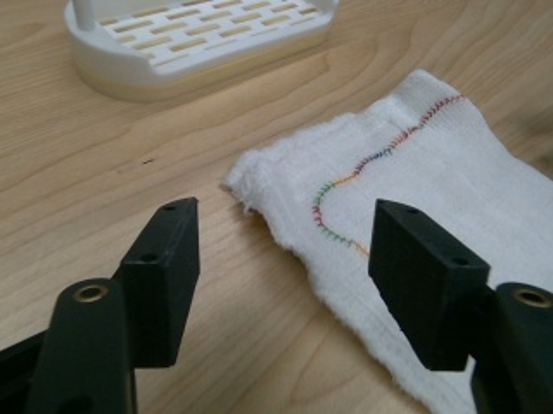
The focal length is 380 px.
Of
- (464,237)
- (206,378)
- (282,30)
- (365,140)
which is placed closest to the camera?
(206,378)

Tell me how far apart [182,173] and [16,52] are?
0.369 feet

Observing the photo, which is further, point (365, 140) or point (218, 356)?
point (365, 140)

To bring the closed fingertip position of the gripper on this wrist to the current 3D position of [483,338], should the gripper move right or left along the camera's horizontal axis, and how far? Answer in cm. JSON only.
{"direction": "right", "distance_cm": 3.5}

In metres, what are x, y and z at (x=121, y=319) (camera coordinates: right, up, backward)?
(-0.025, -0.018, -0.059)

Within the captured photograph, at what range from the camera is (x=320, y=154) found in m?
0.173

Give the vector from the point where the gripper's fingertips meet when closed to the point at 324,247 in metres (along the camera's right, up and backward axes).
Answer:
(0.016, -0.007, -0.026)

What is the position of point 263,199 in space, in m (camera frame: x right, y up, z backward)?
(-0.005, 0.003, -0.143)

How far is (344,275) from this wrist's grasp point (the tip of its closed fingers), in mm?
35

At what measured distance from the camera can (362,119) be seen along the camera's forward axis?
0.624 feet

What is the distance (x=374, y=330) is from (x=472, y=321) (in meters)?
0.059

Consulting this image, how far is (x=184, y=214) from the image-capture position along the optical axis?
8.9 centimetres

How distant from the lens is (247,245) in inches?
5.67

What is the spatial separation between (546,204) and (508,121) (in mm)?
74

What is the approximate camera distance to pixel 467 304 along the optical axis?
0.071 meters

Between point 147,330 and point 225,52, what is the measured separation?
157 mm

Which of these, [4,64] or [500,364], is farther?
[4,64]

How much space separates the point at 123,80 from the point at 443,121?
0.528 ft

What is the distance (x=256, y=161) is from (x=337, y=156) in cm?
3.9

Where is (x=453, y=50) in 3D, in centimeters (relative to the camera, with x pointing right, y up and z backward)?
(12.5, 11.1, -27.5)

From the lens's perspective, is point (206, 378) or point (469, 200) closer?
point (206, 378)

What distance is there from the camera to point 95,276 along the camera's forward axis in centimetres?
12.3

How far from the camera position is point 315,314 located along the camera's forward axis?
0.134 m

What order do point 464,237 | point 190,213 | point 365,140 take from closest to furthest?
1. point 190,213
2. point 464,237
3. point 365,140

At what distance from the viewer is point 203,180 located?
0.517 feet

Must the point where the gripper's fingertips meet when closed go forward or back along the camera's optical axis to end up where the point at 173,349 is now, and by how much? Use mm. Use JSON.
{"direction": "back", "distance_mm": 40}

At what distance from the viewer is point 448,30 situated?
29.3 cm
